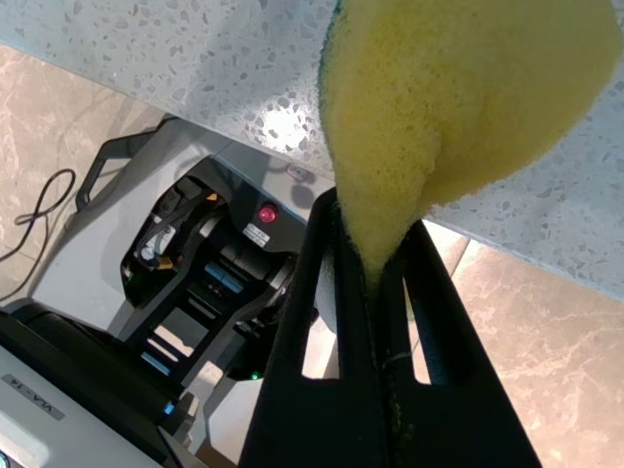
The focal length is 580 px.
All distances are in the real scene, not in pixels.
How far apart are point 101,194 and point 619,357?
100.8 cm

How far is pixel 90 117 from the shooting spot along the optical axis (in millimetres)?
1211

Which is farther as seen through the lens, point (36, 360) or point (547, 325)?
point (547, 325)

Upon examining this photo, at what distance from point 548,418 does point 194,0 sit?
1.204m

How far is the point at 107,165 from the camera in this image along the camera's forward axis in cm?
100.6

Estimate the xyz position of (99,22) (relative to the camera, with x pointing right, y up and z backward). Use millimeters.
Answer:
(-86, 85, -232)

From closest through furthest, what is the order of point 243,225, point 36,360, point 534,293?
1. point 36,360
2. point 243,225
3. point 534,293

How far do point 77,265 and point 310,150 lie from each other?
36.12 inches

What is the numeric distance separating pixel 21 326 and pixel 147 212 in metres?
0.595

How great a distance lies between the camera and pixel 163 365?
86.8 cm

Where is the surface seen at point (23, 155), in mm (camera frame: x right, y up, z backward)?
(-646, 177, -1289)

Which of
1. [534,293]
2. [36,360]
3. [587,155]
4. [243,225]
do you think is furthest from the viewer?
[534,293]

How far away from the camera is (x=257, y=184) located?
914 mm

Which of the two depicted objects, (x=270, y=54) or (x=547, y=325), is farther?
(x=547, y=325)

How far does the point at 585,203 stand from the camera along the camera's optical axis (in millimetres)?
212

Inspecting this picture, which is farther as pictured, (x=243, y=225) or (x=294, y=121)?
(x=243, y=225)

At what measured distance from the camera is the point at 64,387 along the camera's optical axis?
362 mm

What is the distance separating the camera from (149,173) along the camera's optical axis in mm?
946

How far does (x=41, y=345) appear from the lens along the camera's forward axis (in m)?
0.387

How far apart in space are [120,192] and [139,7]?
79.0 cm

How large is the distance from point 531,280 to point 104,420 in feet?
3.023

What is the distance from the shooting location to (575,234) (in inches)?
8.53

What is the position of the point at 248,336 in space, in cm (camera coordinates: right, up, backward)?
(-11.0, -17.7, -100.3)
